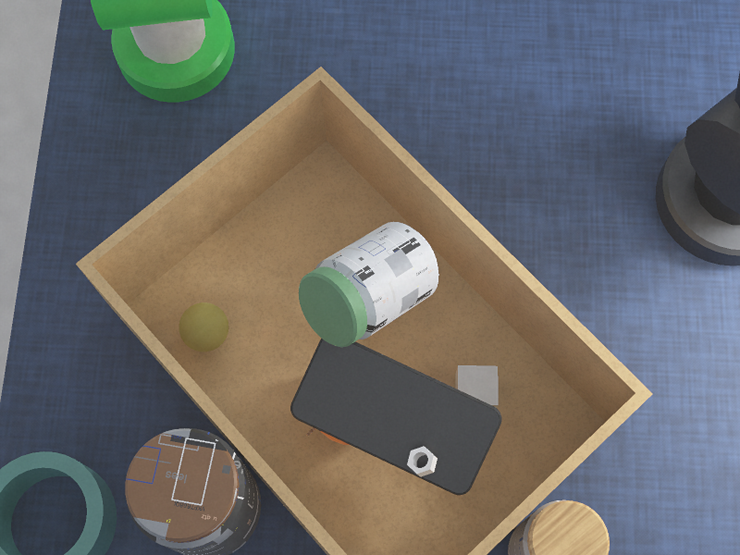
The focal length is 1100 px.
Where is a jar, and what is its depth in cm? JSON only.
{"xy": [368, 284], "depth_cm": 82.4}
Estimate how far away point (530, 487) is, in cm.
92.8
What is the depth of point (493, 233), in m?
1.004
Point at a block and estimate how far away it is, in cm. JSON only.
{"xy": [478, 382], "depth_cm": 92.3}
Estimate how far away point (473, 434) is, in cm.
85.8
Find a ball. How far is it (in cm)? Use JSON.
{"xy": [203, 326], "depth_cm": 93.2}
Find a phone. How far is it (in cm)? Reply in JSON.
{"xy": [396, 413], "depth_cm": 86.2}
